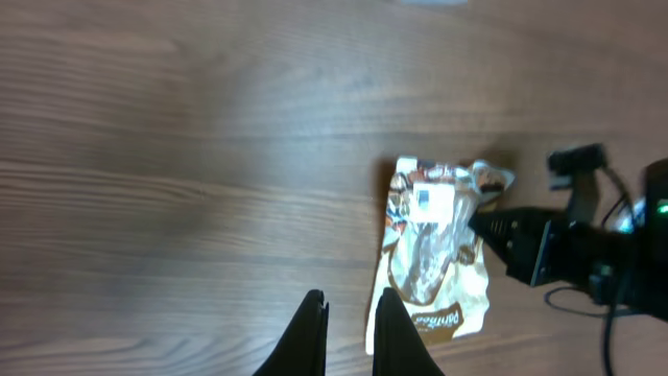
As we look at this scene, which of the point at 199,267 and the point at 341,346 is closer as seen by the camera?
the point at 199,267

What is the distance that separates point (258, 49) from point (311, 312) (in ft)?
0.964

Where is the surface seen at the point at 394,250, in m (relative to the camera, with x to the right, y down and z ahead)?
(0.064, 0.068, 0.377)

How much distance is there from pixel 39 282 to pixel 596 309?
666 millimetres

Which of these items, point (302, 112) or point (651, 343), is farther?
point (651, 343)

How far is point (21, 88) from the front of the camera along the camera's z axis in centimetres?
27.6

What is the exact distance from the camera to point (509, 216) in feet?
1.131

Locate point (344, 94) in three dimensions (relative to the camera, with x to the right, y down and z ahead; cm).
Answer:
(0.8, -9.5, 34.0)

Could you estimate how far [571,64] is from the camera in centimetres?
40.0

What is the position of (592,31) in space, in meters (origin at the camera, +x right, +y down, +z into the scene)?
(0.305, -0.187, 0.400)

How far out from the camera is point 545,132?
40.6cm

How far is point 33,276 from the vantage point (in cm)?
30.1

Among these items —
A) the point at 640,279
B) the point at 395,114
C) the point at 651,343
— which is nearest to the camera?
the point at 640,279

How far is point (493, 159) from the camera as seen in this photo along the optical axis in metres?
0.394

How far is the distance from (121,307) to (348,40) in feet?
1.114

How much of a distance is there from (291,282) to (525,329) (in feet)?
1.070

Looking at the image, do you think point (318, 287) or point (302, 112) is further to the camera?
point (318, 287)

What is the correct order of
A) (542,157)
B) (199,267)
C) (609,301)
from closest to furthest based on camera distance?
(609,301) → (199,267) → (542,157)

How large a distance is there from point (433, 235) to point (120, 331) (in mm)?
334

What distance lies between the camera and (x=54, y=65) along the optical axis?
279mm

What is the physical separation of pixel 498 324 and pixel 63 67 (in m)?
0.542

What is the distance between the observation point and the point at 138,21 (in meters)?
0.288

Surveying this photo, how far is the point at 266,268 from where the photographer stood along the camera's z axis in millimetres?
350
